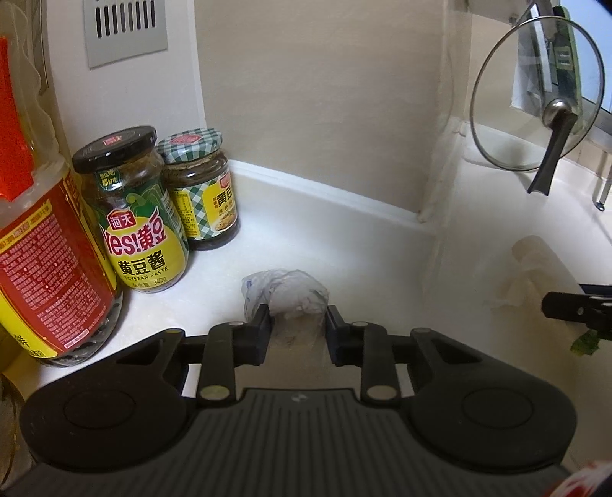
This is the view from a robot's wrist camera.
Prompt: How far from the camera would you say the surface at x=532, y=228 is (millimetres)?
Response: The surface at x=532, y=228 sits about 278 millimetres away.

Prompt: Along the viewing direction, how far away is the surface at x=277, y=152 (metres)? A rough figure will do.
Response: I'd estimate 0.24 metres.

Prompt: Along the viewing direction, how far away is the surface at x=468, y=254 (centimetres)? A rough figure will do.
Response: Approximately 24 centimetres.

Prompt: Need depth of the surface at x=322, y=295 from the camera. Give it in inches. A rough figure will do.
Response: It's roughly 6 inches from the lens.

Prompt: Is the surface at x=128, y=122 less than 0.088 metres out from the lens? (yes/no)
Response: no

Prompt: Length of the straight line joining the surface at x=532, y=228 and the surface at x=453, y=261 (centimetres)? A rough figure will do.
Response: My estimate is 17 centimetres.

